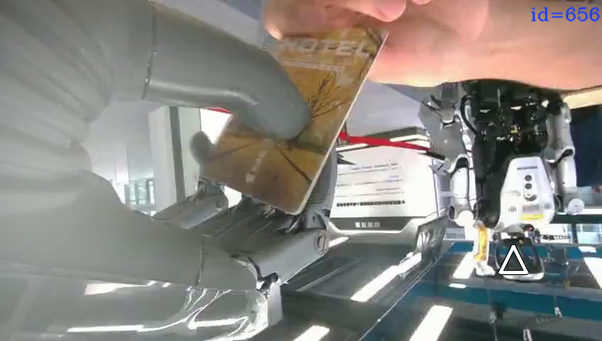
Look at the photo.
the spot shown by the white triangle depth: 1.7 m.
